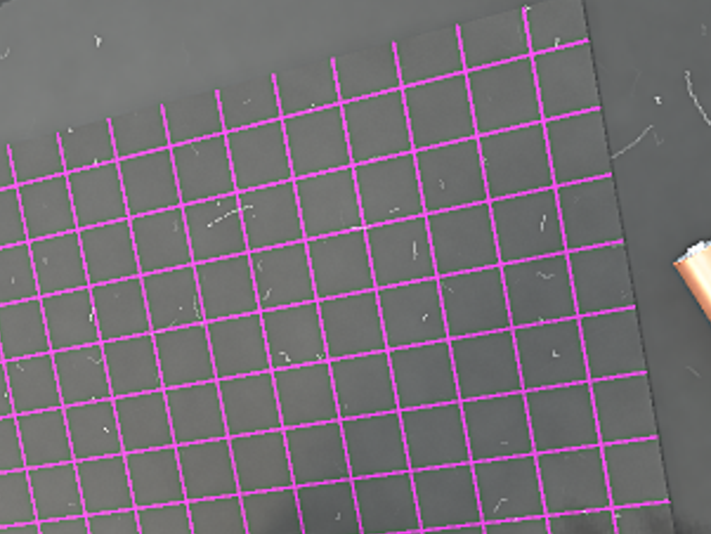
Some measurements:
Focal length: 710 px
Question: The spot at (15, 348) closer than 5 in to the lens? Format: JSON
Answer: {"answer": false}

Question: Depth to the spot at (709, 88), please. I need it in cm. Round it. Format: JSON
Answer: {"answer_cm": 21}

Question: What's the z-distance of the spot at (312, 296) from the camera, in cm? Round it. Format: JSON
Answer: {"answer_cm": 23}

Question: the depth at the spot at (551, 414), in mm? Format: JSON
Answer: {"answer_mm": 213}

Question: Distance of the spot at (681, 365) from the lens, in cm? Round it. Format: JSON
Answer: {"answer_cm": 21}

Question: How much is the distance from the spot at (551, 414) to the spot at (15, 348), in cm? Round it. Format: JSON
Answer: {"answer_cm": 19}

